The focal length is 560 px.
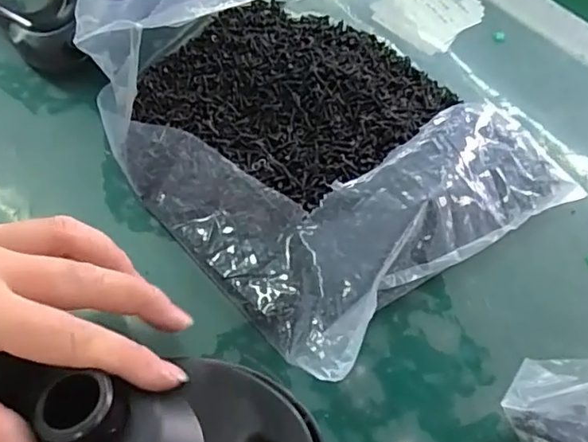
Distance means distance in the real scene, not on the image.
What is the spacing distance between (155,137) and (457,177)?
175mm

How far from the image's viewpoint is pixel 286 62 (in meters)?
0.38

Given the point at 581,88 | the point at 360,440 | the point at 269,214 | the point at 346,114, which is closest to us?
the point at 360,440

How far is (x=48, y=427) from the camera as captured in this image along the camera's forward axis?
200 mm

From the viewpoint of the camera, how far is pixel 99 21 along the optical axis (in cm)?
32.1

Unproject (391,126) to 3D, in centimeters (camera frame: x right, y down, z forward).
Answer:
(6.0, -5.9, 34.7)

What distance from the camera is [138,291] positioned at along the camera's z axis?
0.24 meters

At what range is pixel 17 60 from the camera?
38.8cm

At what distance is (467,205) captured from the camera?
0.32 metres

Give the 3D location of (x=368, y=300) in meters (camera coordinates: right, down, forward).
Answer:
(0.038, 0.040, 0.289)

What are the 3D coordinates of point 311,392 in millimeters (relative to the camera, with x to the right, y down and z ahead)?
(9, 89, 294)

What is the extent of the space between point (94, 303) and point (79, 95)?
0.20 m

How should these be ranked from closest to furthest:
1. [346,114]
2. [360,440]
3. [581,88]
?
[360,440] → [346,114] → [581,88]

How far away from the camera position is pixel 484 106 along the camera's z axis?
351 millimetres

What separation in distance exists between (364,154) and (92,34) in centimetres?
17.7

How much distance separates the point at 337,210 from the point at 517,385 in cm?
12.6

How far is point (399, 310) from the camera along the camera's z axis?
320 millimetres

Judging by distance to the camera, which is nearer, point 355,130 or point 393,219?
point 393,219

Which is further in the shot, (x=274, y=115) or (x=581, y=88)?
(x=581, y=88)

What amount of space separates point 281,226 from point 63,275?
0.12 m

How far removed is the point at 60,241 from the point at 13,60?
22.4 centimetres

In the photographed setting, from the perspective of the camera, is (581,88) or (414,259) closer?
(414,259)

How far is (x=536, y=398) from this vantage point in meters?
0.28
